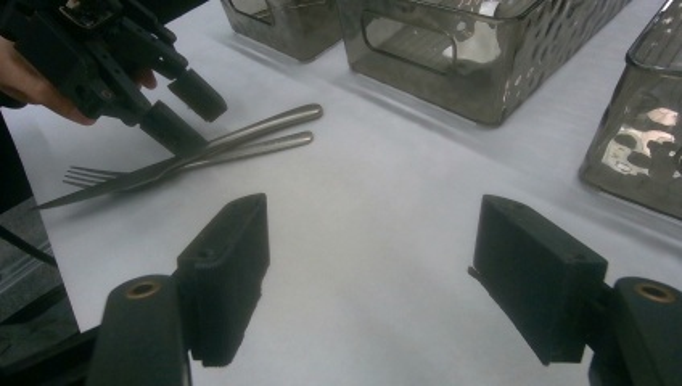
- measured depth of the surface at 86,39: 202mm
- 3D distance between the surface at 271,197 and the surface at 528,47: 187mm
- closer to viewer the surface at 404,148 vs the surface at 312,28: The surface at 404,148
